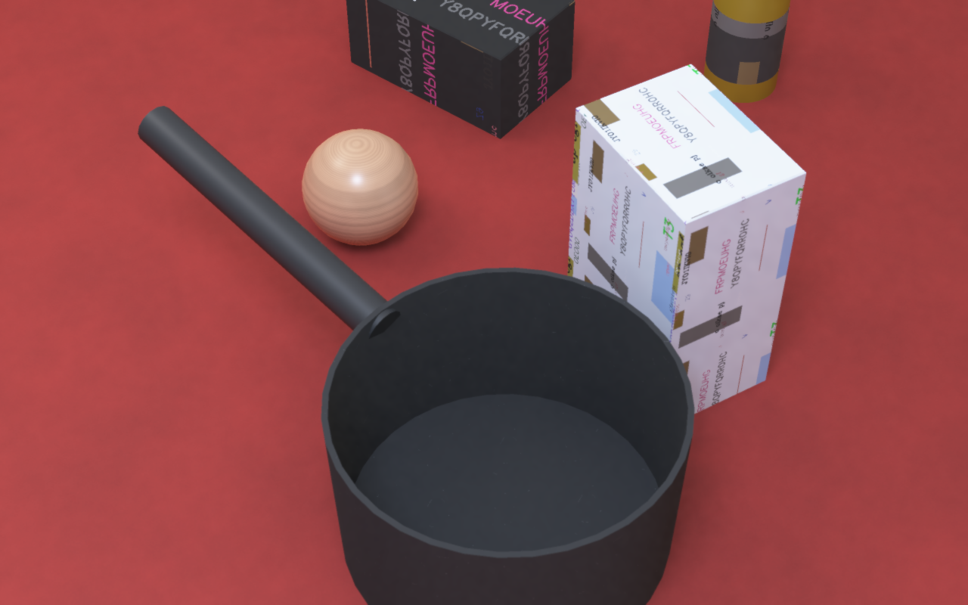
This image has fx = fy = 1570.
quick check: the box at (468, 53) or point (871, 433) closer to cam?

Point (871, 433), I think.

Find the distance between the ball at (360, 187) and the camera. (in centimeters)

Close to 87.2cm.

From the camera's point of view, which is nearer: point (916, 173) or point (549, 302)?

The nearer one is point (549, 302).

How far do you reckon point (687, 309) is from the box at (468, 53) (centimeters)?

It comes to 26.8cm.

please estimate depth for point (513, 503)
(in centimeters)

Looks like 78.9cm.

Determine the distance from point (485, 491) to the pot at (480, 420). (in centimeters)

Just about 4.6cm.

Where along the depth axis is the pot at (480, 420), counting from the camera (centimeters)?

Close to 82.6cm.

